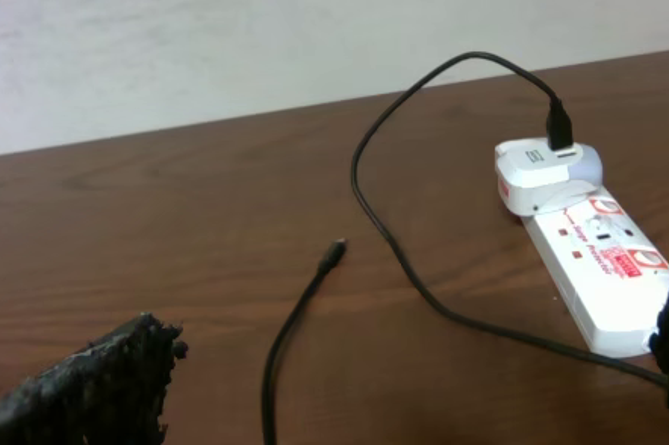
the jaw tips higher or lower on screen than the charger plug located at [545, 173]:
lower
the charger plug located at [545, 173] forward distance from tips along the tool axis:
22.7 cm
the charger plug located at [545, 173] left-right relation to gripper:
right
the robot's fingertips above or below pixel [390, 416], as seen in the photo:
above
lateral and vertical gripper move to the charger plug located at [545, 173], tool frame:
right: 9.8 cm; down: 6.7 cm
